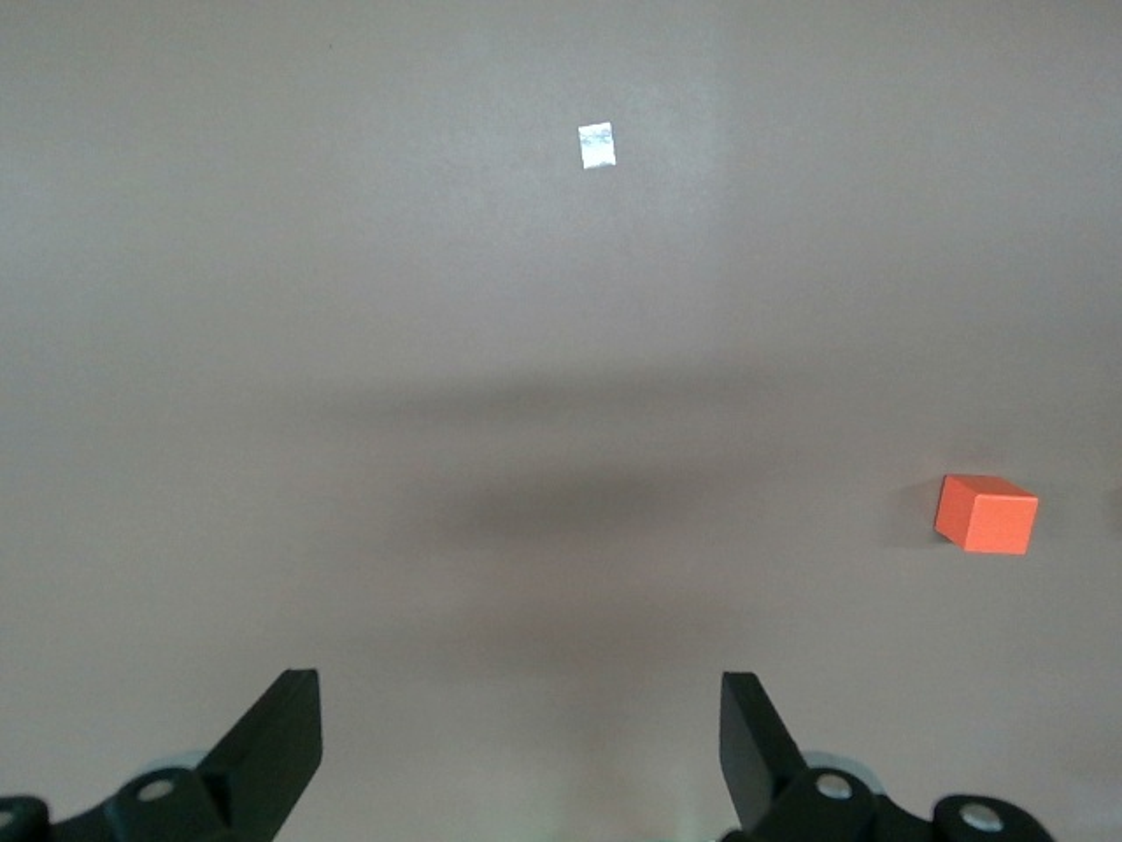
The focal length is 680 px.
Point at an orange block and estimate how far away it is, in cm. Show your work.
Pixel: (986, 514)
Edges: (978, 552), (992, 478)
Size in pixels = sqrt((992 - 978)**2 + (552 - 478)**2) = 75 px
Physical size ~ 6.1 cm
Distance = focal length * physical size / size in pixels = 680 * 6.1 / 75 = 55.3 cm
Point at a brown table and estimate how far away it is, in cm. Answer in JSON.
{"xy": [526, 351], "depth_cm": 54.0}
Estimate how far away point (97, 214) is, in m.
0.514
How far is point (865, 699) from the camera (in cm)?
61.8
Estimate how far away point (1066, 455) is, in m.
0.561
